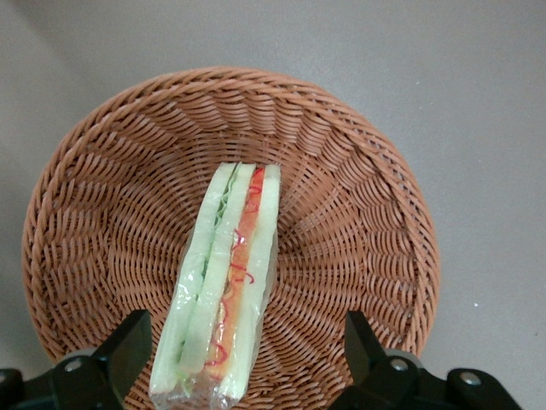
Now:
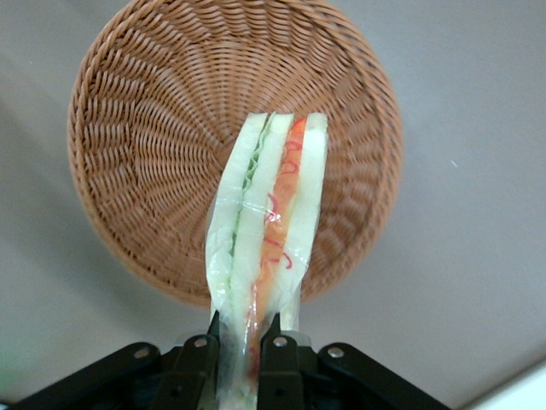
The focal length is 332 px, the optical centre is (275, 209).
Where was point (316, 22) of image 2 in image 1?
[361, 150]
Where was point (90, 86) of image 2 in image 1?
[67, 169]
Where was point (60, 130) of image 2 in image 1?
[19, 197]
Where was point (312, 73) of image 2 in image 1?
[339, 189]
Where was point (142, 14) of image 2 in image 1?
[153, 100]
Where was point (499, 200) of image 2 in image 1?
[519, 350]
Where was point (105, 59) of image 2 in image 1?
[94, 141]
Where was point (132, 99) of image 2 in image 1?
[119, 182]
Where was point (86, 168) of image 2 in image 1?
[43, 264]
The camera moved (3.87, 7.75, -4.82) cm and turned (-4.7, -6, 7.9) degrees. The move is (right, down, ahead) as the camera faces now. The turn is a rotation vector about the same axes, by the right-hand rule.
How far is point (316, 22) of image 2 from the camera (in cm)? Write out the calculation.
Same point in image 1: (361, 150)
Lens distortion: small
With the camera's turn undone = (361, 150) rotated by (4.7, 6, -7.9) degrees = (390, 105)
Disparity in y = 105 - 22 = 83 px
Pixels from centre = 105 - 209 = -104 px
Depth = (focal length · move down - pixels from centre · move ahead) / disparity = (332 · 7.75 - (-104) · (-4.82)) / 83 = (2573 - 501.28) / 83 = 2071.72 / 83 = 25.0 cm
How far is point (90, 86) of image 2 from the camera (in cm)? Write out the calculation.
Same point in image 1: (67, 169)
Lens distortion: small
With the camera's turn undone = (67, 169) rotated by (4.7, 6, -7.9) degrees = (106, 170)
Disparity in y = 170 - 86 = 84 px
Pixels from centre = 170 - 209 = -39 px
Depth = (focal length · move down - pixels from centre · move ahead) / disparity = (332 · 7.75 - (-39) · (-4.82)) / 84 = (2573 - 187.98) / 84 = 2385.02 / 84 = 28.4 cm
